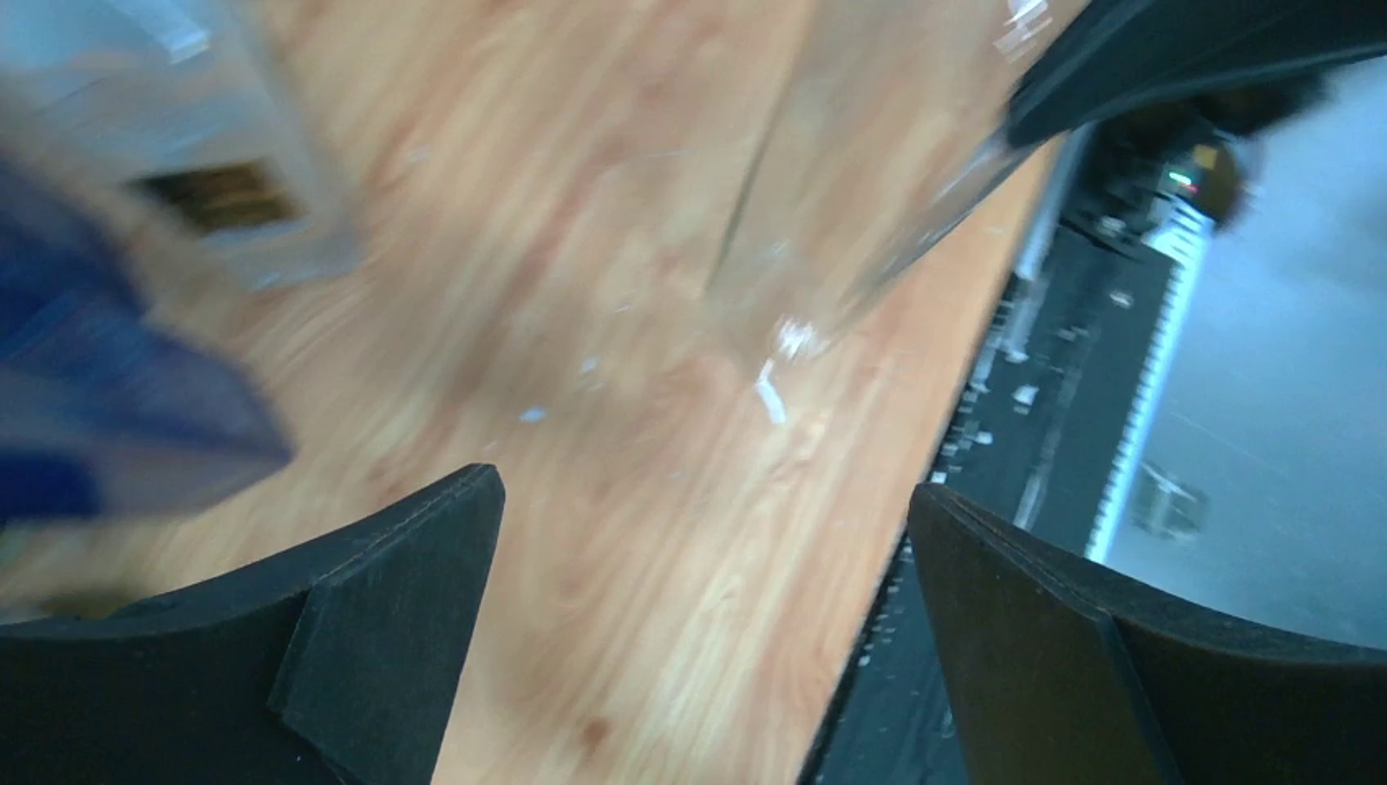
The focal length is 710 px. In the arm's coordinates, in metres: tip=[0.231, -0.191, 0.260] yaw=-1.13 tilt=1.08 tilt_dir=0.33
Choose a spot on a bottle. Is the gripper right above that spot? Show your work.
Bottle: pixel (141, 74)
Going straight down, the gripper lands at: (613, 515)
Offset right in the picture ≈ -0.152 m
Offset up in the picture ≈ 0.114 m
Picture right, in the arm's axes = (cos(yaw), sin(yaw)) = (cos(-1.13), sin(-1.13)) = (0.427, -0.904)
Picture up, in the arm's axes = (-sin(yaw), cos(yaw)) = (0.904, 0.427)
Move = offset right × picture right + offset up × picture up = -0.152 × (0.427, -0.904) + 0.114 × (0.904, 0.427) = (0.038, 0.186) m
New position = tip + move = (0.231, -0.191) + (0.038, 0.186) = (0.269, -0.005) m
Length of the move = √(0.038² + 0.186²) = 0.190 m
Lined up (within 0.02 m)? 0.190 ≥ 0.02, so no
